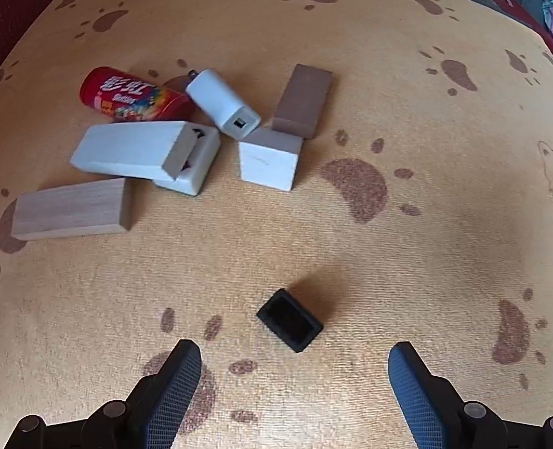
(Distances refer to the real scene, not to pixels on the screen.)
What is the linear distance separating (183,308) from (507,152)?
0.275 meters

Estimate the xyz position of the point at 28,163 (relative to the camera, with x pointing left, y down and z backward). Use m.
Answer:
(0.194, -0.054, -0.192)

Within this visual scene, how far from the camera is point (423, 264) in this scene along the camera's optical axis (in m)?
0.177

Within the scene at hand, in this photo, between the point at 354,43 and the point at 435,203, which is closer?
the point at 435,203

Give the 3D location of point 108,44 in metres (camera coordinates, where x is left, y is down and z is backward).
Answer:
(0.160, -0.175, -0.240)

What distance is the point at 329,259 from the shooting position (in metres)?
0.176

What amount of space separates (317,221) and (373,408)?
111 millimetres

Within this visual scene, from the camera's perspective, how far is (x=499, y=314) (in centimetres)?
16.8

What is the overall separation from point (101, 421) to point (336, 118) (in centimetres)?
21.1

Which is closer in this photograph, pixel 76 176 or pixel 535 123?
pixel 76 176

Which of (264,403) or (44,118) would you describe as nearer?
(264,403)

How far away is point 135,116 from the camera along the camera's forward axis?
0.588 feet

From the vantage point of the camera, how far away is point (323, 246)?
17.8cm

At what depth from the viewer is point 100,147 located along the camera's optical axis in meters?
0.172

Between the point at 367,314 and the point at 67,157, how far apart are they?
0.744 feet

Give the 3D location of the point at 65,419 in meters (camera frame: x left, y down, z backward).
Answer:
(0.129, 0.110, -0.133)

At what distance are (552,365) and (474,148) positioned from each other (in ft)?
0.592

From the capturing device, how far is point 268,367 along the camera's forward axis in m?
0.154

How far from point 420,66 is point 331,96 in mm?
104

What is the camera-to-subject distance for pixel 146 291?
0.164 metres

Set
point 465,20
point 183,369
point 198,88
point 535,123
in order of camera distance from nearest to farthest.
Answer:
point 183,369 → point 198,88 → point 535,123 → point 465,20

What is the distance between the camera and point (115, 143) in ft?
0.551

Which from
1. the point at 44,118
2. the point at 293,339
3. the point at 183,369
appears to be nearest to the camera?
the point at 183,369
